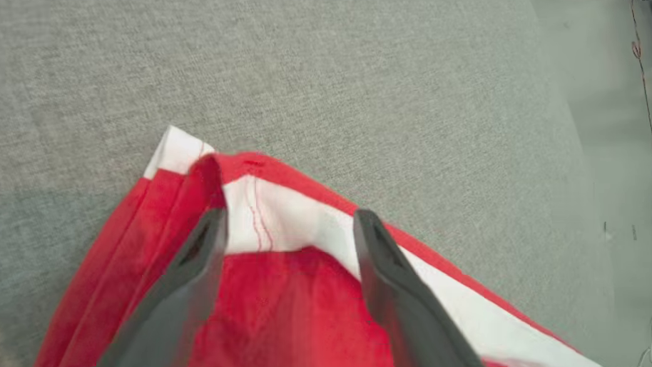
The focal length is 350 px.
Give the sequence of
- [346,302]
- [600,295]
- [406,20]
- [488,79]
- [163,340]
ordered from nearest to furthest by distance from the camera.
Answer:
1. [163,340]
2. [346,302]
3. [406,20]
4. [488,79]
5. [600,295]

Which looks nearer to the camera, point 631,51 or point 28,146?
point 28,146

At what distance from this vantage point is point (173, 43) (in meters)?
0.114

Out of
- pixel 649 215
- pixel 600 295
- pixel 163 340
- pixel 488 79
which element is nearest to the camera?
pixel 163 340

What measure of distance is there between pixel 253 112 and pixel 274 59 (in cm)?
2.7

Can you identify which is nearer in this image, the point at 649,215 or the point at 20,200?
the point at 20,200

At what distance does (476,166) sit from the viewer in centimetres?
21.8

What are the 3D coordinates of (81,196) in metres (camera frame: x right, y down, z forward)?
(-0.066, 0.003, 0.087)

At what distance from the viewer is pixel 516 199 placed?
24.4 centimetres

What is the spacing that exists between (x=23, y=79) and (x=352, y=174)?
11.6 centimetres

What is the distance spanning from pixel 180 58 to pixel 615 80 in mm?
2021

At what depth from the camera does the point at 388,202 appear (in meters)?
0.163

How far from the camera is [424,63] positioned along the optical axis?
206 mm

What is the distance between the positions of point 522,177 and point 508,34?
11.7 centimetres

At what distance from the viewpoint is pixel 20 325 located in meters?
0.073

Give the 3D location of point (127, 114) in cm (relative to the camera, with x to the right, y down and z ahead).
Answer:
(-5.9, -2.1, 9.9)

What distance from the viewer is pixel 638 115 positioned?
1731 millimetres

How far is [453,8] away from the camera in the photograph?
0.795 ft

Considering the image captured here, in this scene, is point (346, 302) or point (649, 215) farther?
point (649, 215)

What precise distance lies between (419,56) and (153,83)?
0.148 metres

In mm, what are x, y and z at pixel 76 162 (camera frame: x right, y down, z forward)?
(-68, -6, 88)

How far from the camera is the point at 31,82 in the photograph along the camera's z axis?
86 millimetres

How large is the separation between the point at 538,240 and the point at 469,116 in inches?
4.11
